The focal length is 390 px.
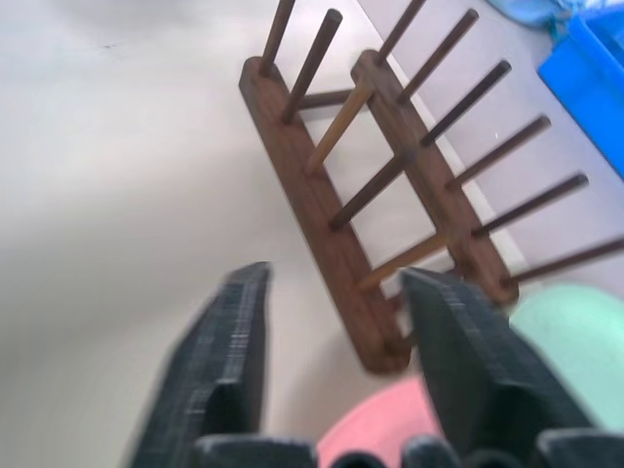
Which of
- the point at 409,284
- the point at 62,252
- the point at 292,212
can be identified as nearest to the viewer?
the point at 409,284

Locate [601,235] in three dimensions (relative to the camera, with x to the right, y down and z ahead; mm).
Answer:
(267, 2, 346)

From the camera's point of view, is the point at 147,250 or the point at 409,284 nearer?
the point at 409,284

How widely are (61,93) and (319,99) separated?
15.9 centimetres

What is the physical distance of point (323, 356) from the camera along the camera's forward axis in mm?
217

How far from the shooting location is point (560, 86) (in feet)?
1.269

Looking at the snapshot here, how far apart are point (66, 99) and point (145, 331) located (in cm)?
14.0

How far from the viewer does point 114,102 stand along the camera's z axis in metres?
0.227

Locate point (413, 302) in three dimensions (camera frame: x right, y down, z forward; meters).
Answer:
(0.025, 0.016, 0.089)

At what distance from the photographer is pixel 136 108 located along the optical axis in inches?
9.06

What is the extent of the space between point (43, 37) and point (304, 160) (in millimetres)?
170

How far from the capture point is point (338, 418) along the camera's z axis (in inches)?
8.18

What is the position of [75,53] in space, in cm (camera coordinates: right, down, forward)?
(-13.9, -10.9, 22.9)

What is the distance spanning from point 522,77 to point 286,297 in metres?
0.355

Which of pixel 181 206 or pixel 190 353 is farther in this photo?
pixel 181 206

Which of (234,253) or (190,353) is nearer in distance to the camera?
(190,353)

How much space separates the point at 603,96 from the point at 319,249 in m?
0.333

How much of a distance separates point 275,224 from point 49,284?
0.121 meters

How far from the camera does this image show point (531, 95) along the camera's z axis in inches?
15.44

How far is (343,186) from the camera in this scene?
26.4 cm

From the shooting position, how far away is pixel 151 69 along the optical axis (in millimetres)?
244

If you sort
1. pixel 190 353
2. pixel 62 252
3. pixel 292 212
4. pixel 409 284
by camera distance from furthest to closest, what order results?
pixel 292 212 → pixel 62 252 → pixel 409 284 → pixel 190 353

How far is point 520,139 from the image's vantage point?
271mm
